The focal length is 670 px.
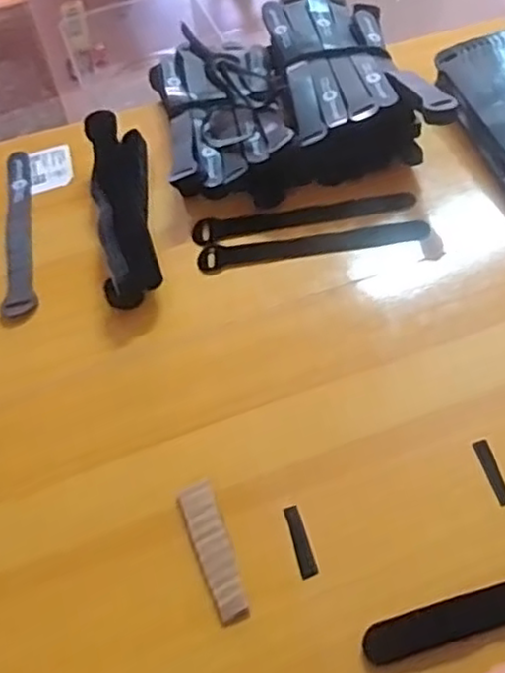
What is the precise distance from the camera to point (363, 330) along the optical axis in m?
0.512

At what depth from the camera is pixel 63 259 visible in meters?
0.613

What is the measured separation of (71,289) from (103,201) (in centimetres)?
7.9

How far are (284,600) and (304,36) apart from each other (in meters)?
0.469

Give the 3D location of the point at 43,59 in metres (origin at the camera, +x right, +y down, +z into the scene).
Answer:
(-0.482, -0.655, 1.598)

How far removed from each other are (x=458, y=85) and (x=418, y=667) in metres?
0.469

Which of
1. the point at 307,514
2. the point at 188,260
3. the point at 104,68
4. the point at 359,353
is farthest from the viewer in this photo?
the point at 104,68

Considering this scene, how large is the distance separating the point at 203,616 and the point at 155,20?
1.428 metres

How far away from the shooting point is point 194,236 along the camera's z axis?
1.952 ft

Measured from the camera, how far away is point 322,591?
0.437 m

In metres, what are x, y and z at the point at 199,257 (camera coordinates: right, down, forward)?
(-0.042, -0.070, 0.582)

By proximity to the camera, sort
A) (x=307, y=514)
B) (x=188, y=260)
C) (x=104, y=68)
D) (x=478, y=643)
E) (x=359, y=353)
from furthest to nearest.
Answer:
(x=104, y=68) > (x=188, y=260) > (x=359, y=353) > (x=307, y=514) > (x=478, y=643)

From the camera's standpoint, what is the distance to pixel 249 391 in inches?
20.70

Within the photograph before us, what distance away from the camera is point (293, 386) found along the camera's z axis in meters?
0.521

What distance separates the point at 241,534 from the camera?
46.4cm

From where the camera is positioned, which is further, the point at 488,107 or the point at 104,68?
the point at 104,68

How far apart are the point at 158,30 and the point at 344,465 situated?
4.439ft

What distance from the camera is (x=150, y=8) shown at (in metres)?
1.524

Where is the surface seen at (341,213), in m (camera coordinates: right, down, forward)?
(0.078, -0.109, 0.576)

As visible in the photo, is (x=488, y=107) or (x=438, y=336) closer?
(x=438, y=336)

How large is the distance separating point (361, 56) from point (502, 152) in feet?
0.518

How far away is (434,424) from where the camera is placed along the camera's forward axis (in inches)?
18.70

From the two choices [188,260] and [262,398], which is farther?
[188,260]
